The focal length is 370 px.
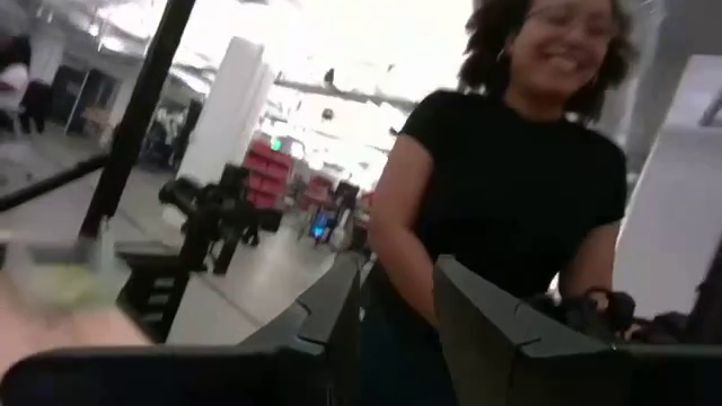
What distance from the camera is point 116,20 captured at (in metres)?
3.821

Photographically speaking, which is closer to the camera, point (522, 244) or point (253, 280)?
point (522, 244)

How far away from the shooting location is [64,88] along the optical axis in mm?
3753

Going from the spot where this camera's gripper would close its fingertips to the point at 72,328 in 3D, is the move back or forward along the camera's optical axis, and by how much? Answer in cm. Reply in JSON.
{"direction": "forward", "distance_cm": 39.5}

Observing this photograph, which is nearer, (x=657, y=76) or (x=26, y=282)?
(x=26, y=282)

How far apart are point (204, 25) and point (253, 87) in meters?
0.870

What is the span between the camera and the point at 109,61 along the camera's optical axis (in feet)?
12.749

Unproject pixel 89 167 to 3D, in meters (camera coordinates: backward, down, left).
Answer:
(-0.693, -0.075, 0.526)

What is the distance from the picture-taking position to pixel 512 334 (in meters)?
0.061

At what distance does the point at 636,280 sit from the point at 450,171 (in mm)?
2595

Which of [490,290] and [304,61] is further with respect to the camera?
[304,61]

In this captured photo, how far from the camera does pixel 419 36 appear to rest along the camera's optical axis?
373.4 centimetres

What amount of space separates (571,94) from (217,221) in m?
0.819

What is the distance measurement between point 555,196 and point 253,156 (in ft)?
13.607

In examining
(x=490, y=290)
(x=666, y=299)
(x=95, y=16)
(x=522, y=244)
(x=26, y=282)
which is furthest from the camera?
(x=95, y=16)

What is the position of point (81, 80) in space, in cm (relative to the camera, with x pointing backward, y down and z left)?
(-380.4, -132.6, 297.5)

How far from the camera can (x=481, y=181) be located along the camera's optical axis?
0.683 metres

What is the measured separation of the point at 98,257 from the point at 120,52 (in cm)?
428.4

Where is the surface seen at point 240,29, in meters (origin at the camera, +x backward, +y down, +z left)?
(-4.102, -1.997, 1.395)

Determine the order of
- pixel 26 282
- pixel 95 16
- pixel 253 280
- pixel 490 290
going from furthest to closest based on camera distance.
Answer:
1. pixel 95 16
2. pixel 253 280
3. pixel 26 282
4. pixel 490 290

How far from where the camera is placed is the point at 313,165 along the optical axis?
452.4cm

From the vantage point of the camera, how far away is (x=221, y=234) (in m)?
0.911

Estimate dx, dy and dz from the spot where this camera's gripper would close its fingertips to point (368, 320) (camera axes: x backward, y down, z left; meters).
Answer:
(-0.605, 0.205, 0.002)

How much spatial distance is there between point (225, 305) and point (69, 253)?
2.431 m

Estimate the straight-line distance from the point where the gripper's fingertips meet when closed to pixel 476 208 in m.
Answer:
0.603

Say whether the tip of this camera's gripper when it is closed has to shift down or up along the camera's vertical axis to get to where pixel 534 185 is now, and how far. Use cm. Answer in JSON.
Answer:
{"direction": "up", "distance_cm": 5.8}

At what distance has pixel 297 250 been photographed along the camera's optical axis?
4554 mm
